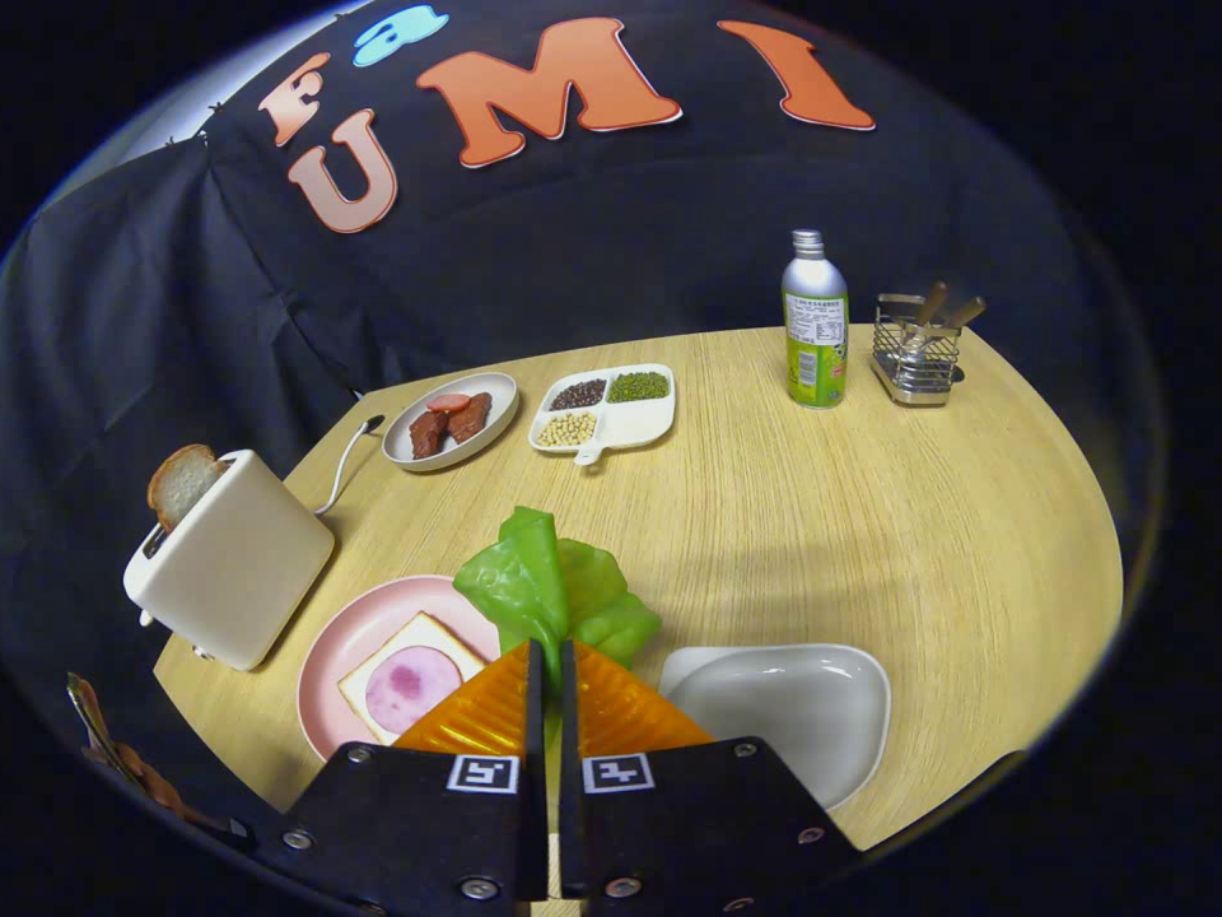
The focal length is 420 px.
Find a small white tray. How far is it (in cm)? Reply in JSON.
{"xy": [629, 424], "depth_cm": 40.7}
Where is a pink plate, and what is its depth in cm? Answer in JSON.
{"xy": [374, 615], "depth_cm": 30.8}
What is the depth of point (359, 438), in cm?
66.4
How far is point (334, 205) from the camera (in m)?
0.617
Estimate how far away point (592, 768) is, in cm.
6.2
